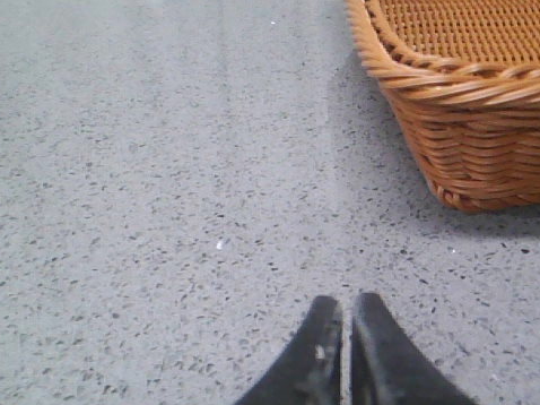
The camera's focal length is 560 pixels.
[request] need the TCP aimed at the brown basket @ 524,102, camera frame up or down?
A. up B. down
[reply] A
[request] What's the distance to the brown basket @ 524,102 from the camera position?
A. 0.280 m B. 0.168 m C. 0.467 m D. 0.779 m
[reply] B
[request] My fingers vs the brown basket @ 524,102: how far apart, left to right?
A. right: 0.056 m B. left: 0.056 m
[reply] A
